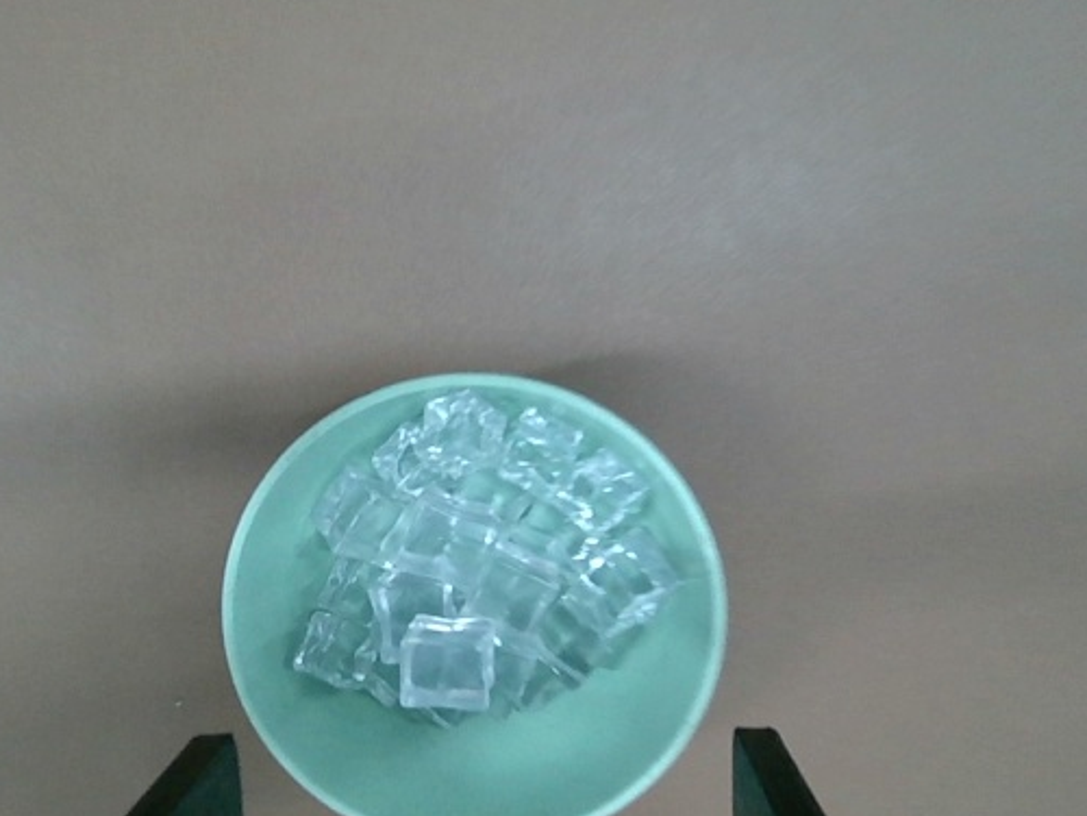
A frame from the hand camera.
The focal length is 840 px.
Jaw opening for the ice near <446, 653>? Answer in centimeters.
2.7
